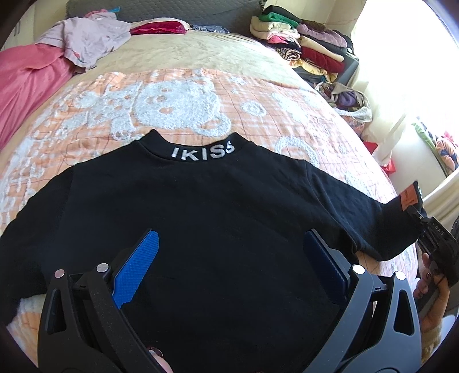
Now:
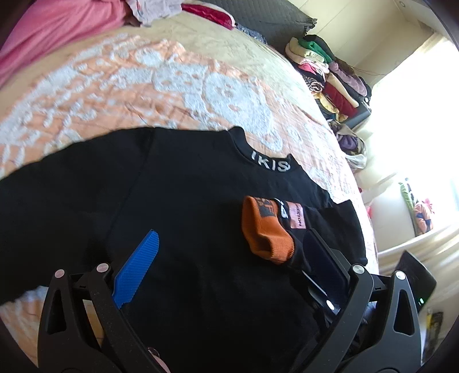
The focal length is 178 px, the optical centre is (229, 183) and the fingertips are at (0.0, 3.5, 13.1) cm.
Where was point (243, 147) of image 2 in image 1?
[160, 149]
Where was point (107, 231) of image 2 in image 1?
[40, 261]
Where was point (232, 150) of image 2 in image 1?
[146, 156]
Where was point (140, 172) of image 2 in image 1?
[64, 207]
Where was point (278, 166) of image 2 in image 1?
[211, 153]
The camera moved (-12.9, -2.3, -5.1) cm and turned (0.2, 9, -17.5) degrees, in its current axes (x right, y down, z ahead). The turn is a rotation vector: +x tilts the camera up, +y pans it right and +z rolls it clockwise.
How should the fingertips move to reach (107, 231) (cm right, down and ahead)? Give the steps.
Match in image 1: (40, 261)
Lens distortion: too large to triangulate
Depth by eye ≈ 11.4 cm
Right of the camera ≈ -9.8 cm
Down from the camera ≈ 3.8 cm
Offset = (right, down, depth) − fingertips = (-9.8, 3.8, 11.4) − (0.0, 3.5, 13.1) = (-9.8, 0.3, -1.7) cm
Between the fingers? no
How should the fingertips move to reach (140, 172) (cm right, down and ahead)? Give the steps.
Match in image 1: (64, 207)
Lens distortion: too large to triangulate
Depth by eye ≈ 16.1 cm
Right of the camera ≈ -8.8 cm
Down from the camera ≈ -1.1 cm
Offset = (right, down, depth) − fingertips = (-8.8, -1.1, 16.1) − (0.0, 3.5, 13.1) = (-8.8, -4.6, 3.0) cm
Between the fingers? no
